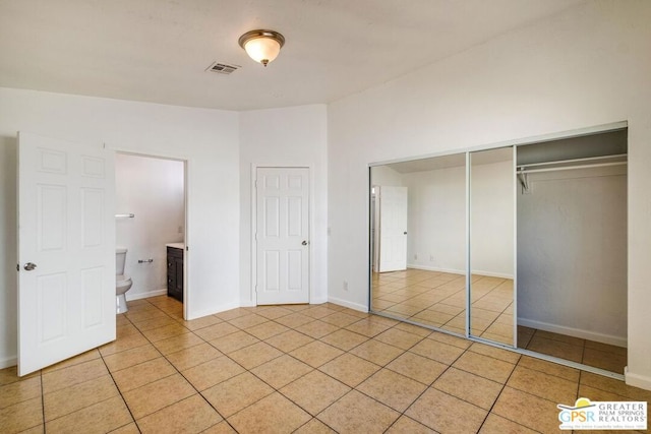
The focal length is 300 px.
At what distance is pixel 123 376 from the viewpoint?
2.53m

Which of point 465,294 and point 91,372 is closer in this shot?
point 91,372

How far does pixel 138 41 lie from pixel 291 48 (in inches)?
49.1

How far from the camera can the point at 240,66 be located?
302 cm

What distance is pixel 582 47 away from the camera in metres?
2.42

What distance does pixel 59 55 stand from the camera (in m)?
2.57

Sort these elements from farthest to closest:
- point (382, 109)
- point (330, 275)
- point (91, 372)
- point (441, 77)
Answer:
point (330, 275) → point (382, 109) → point (441, 77) → point (91, 372)

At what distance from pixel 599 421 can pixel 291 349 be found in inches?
92.1

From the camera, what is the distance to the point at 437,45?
288 centimetres

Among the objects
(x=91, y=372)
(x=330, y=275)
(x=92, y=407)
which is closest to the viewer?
(x=92, y=407)

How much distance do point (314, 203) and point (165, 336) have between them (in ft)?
8.14

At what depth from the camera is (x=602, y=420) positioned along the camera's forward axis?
1.94 m

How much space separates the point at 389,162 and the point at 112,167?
314 centimetres

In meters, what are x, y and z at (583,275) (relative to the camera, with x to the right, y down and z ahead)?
(2.62, 0.60, 3.07)

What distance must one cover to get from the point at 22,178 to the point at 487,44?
14.3ft

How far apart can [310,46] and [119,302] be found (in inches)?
160

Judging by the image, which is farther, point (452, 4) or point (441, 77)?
point (441, 77)

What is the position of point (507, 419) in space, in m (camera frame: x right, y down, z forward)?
(1.16, 1.30, 1.94)

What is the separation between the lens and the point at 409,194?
3777mm

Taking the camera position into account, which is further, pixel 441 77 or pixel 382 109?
pixel 382 109

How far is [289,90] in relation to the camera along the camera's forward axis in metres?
3.73

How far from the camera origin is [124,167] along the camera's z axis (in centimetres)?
466

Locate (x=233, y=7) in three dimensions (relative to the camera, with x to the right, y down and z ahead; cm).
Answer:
(-66, -149, 216)
